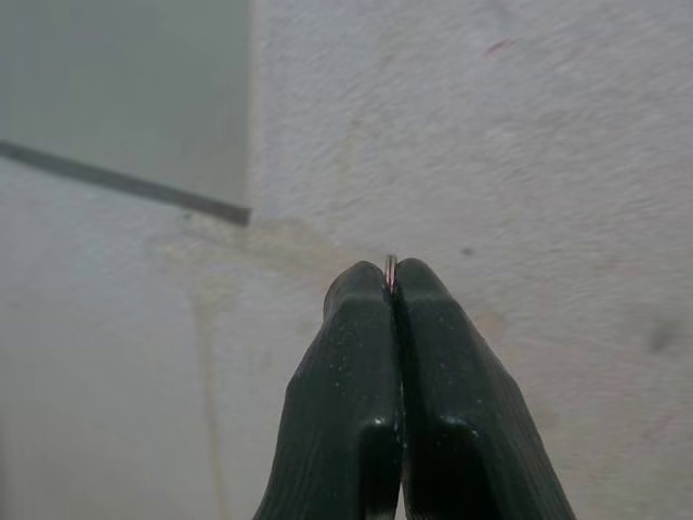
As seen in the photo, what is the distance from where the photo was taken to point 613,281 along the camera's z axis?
0.16 m

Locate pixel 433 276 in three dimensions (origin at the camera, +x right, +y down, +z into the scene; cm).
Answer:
(1.8, 0.4, 9.1)

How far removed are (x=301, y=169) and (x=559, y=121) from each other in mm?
100

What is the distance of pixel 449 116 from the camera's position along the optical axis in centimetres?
15.9

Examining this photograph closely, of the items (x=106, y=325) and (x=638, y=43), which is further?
(x=106, y=325)

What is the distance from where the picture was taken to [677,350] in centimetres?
16.6

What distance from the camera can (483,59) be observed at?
5.77 inches

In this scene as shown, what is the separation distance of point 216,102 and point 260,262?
0.08 metres

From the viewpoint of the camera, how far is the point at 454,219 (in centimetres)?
17.5

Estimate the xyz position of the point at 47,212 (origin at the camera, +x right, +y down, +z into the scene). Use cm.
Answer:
(-17.7, -2.6, 26.2)

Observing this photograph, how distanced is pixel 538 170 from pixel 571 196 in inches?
0.58

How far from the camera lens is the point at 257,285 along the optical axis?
228 mm

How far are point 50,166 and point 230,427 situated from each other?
189mm

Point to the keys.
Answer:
[390, 264]

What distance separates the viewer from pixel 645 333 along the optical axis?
167 millimetres

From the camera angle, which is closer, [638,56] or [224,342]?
[638,56]

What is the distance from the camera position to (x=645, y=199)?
0.15 metres
